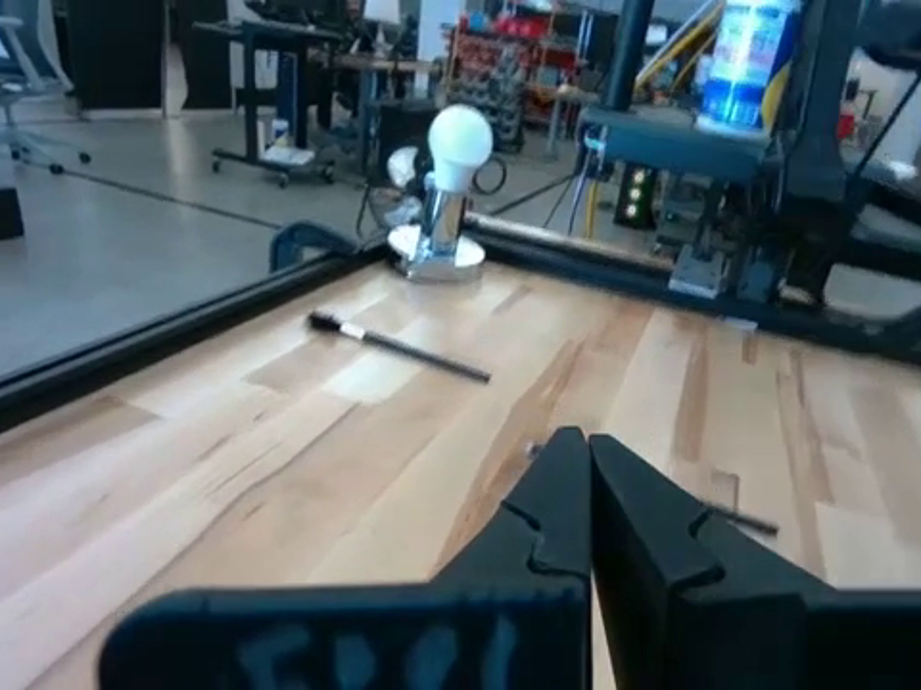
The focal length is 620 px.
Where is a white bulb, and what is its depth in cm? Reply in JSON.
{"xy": [461, 135], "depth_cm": 55.6}
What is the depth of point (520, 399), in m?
0.42
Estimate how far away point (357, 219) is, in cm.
353.2
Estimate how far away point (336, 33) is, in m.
3.75
